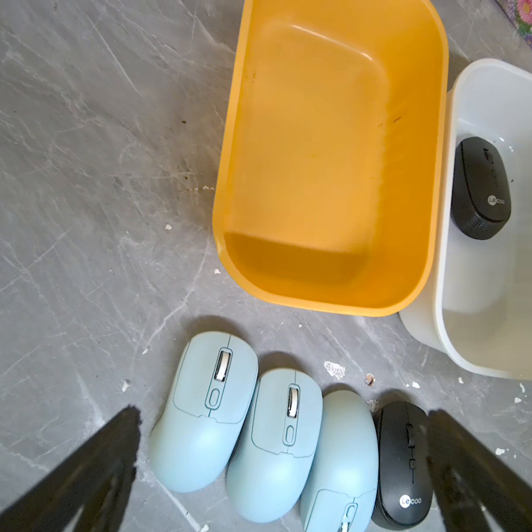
Would a gripper entering from the left border of the photo reach the white bin @ (x=498, y=309) sooner than one entering from the right border?
Answer: no
If the camera had to dodge the white bin @ (x=498, y=309), which way should it dodge, left or right?
Answer: left
